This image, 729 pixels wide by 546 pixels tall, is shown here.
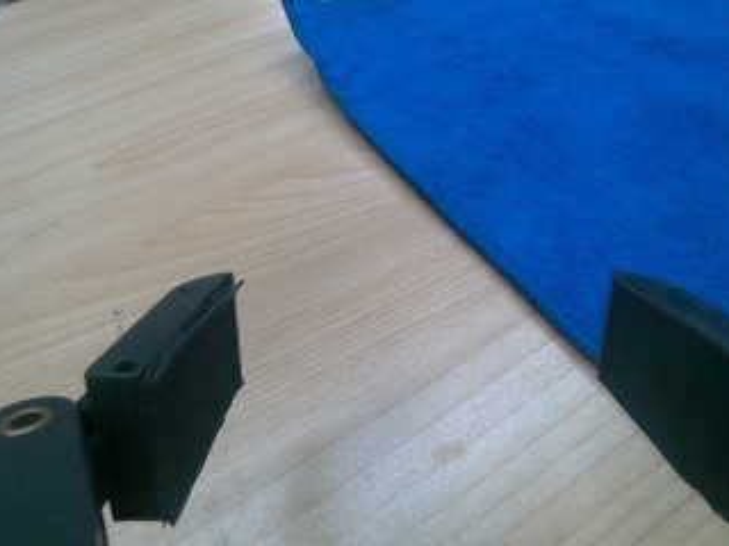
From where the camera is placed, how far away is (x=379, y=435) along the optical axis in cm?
14.3

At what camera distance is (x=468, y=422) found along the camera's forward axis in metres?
0.144

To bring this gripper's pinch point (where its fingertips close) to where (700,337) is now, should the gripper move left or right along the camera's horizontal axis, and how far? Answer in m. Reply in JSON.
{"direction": "right", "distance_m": 0.040}

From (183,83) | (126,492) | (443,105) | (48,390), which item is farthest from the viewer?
(183,83)

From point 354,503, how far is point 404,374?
0.131 feet

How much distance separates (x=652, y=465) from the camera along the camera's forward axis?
13.4 centimetres

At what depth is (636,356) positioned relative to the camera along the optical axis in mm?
87

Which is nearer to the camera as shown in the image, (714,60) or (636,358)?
(636,358)

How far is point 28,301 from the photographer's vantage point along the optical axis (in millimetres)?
176

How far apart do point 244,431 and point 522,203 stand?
128 millimetres

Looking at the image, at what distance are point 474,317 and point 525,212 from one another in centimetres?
5.0

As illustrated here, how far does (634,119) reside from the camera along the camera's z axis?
0.692 ft

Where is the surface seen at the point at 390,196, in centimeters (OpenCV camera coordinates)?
(1.0, -3.0, 19.6)

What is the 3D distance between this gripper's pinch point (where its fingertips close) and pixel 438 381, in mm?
48

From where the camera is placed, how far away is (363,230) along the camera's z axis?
18.7cm

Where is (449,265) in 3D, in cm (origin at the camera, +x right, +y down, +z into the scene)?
(3.0, -0.3, 17.6)

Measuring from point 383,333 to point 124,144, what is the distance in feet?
0.497

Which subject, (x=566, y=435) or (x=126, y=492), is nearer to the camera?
(x=126, y=492)

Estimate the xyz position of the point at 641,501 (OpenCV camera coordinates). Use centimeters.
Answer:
(7.3, 6.1, 12.9)

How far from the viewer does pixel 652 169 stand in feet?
0.636

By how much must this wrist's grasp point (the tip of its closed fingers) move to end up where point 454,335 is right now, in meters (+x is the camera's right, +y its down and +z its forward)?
(0.019, 0.013, 0.046)

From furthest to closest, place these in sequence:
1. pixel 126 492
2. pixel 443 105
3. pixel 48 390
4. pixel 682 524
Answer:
1. pixel 443 105
2. pixel 48 390
3. pixel 682 524
4. pixel 126 492

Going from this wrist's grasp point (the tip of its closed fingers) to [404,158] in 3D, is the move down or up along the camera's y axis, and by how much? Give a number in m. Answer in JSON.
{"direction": "up", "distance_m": 0.055}

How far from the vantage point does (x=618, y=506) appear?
0.129 m

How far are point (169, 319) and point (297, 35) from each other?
0.209 m

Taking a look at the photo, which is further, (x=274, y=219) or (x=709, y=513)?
(x=274, y=219)
